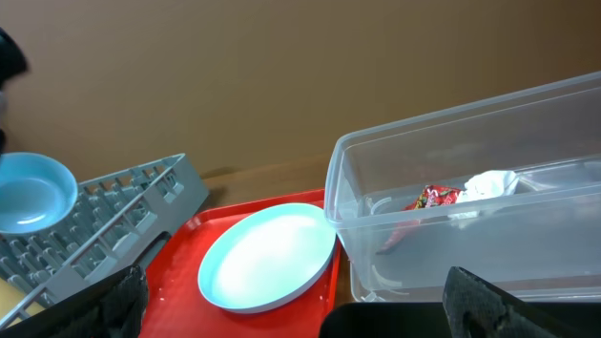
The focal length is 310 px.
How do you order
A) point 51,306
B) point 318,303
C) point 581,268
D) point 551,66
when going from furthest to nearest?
1. point 551,66
2. point 51,306
3. point 318,303
4. point 581,268

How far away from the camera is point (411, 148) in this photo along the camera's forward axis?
0.390 m

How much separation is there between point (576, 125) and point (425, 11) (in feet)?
0.871

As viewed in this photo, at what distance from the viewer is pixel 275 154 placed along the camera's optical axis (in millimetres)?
673

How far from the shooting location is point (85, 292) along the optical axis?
0.234ft

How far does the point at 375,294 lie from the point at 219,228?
297 millimetres

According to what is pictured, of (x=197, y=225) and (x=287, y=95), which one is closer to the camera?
(x=197, y=225)

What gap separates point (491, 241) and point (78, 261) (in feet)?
1.496

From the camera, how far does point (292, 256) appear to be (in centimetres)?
38.6

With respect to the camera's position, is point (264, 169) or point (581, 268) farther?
point (264, 169)

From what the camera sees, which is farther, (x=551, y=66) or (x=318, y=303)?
(x=551, y=66)

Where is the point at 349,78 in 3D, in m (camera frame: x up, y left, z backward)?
(0.163, -0.089, -0.558)

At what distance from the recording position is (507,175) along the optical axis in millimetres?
332

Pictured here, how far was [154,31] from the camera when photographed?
0.600 meters

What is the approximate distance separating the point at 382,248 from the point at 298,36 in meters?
0.415

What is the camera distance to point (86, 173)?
847 mm

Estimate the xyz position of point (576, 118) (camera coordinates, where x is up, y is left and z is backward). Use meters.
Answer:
(0.054, -0.296, -0.333)

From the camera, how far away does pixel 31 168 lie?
0.404m

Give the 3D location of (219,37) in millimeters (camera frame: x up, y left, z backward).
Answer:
(246, 151, -575)

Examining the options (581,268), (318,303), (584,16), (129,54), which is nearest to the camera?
(581,268)

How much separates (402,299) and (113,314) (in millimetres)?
259

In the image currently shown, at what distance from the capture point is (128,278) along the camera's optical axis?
84 mm

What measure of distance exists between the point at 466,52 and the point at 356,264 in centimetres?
40.5
